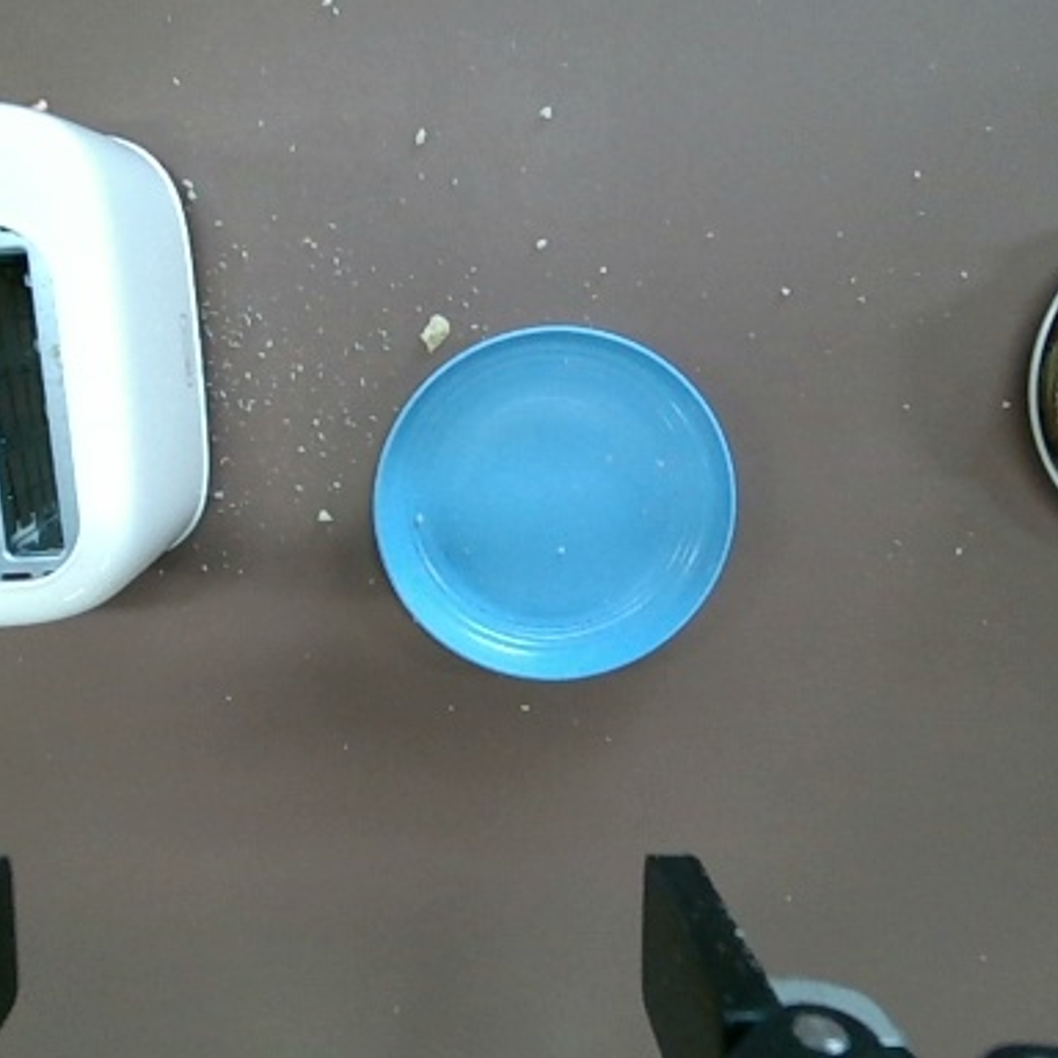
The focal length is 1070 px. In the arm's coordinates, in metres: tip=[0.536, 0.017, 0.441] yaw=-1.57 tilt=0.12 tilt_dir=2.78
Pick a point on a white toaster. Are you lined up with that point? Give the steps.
White toaster: at (9, 414)
Where the gripper would land: (415, 431)
Gap right in the picture ≈ -0.171 m
Gap up in the picture ≈ 0.031 m
Picture right, in the arm's axes = (cos(yaw), sin(yaw)) = (cos(-1.57), sin(-1.57)) = (0.001, -1.000)
Picture up, in the arm's axes = (-sin(yaw), cos(yaw)) = (1.000, 0.001)
Move = gap right × picture right + gap up × picture up = -0.171 × (0.001, -1.000) + 0.031 × (1.000, 0.001) = (0.031, 0.171) m
Goal = tip + move = (0.536, 0.017) + (0.031, 0.171) = (0.567, 0.188) m
Distance to move = √(0.031² + 0.171²) = 0.174 m
Lined up (within 0.02 m)? 0.174 ≥ 0.02, so no
